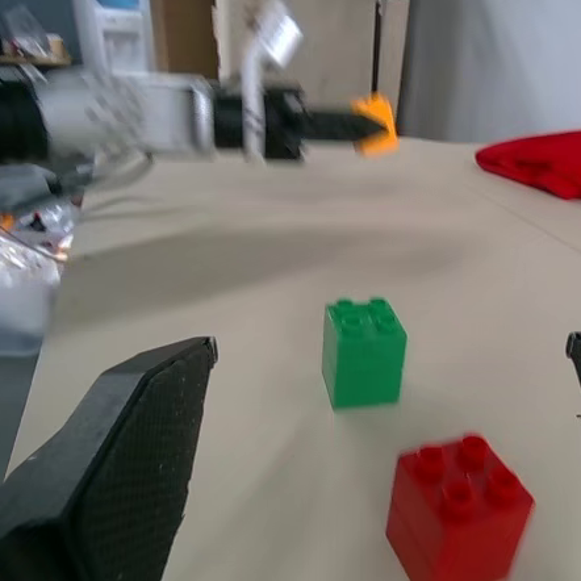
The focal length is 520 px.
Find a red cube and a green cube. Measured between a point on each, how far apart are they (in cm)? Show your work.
Red cube: pixel (462, 510), depth ≈ 14.7 cm
Green cube: pixel (366, 339), depth ≈ 22.7 cm
Offset in the image plane ≈ 5.2 cm
Depth offset = 22.7 - 14.7 = 8.0 cm
Total distance = sqrt(offset in the image plane^2 + depth offset^2) = sqrt(5.2^2 + 8.0^2) = 9.5 cm
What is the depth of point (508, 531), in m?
0.157
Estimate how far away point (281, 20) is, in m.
0.374
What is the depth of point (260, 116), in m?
0.385
